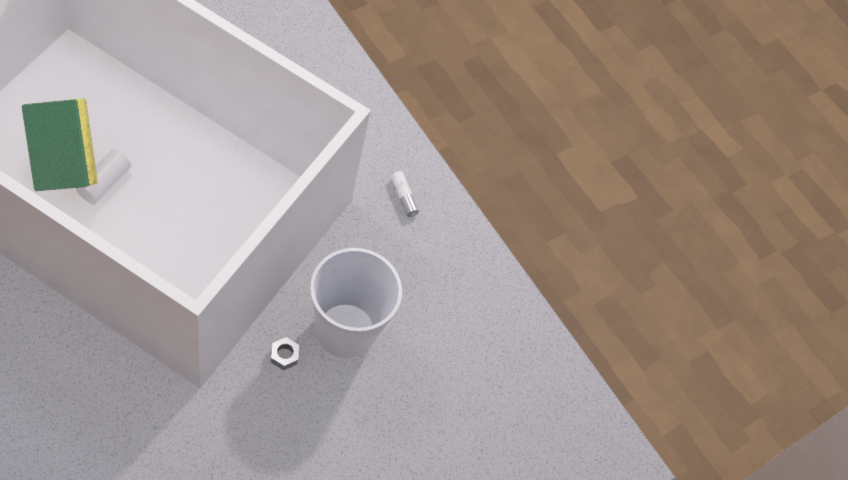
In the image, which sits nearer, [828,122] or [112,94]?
[112,94]

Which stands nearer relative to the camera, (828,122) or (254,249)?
(254,249)

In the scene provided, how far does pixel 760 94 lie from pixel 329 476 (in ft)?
5.971

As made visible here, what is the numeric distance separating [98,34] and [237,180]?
8.77 inches

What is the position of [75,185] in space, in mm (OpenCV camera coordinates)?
(-340, -53, 1094)

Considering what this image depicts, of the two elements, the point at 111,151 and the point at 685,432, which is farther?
the point at 685,432

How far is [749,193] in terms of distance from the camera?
242.1 centimetres

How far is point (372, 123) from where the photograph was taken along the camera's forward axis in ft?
4.088

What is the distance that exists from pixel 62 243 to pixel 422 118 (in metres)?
1.456

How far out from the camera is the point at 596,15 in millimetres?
2591

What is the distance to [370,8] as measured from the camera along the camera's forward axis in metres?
2.492

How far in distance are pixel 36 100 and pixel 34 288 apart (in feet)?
0.720

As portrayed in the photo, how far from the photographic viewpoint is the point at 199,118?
3.967ft

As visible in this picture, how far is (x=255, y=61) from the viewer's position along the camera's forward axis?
107.5 centimetres

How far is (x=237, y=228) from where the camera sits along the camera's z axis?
115.4 centimetres

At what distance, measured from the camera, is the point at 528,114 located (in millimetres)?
2425

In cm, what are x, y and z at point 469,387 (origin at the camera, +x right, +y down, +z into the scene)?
(4.5, 14.7, 111.6)
